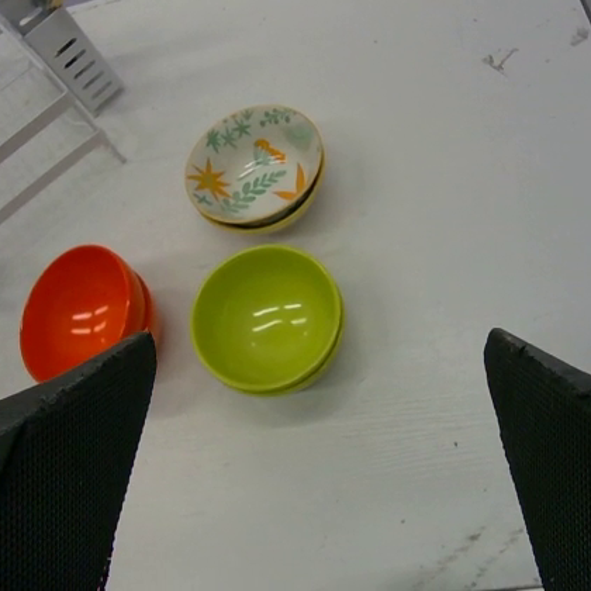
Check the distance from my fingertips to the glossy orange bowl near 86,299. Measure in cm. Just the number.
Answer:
36.4
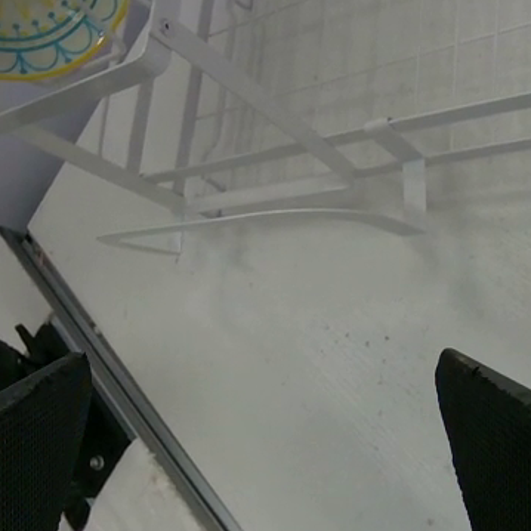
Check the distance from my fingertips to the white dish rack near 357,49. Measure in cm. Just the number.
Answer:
40.3
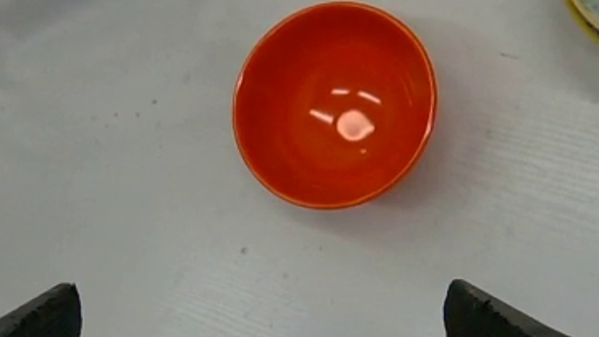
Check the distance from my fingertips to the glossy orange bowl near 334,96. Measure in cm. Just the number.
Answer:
22.9
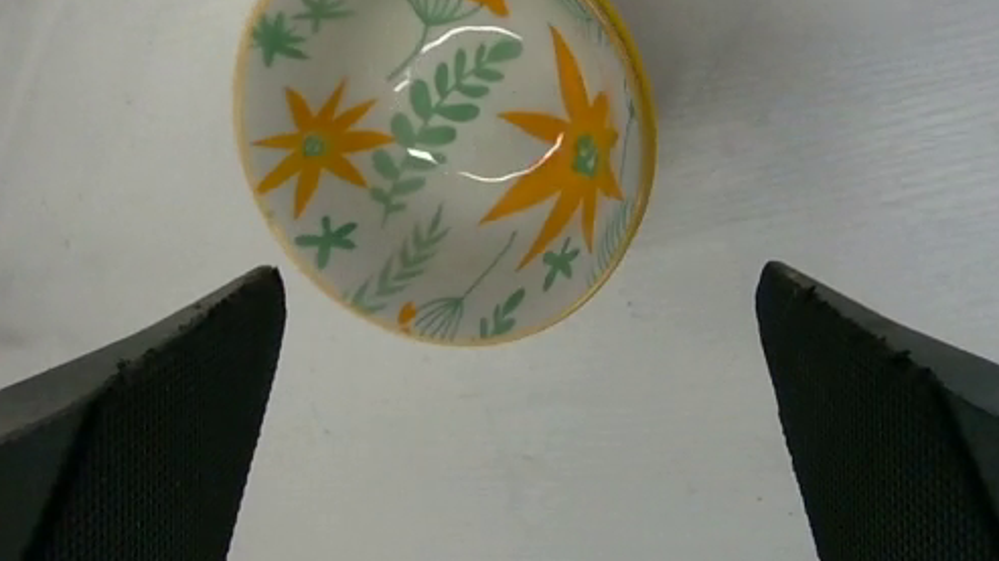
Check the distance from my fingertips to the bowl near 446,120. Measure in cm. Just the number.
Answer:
11.3
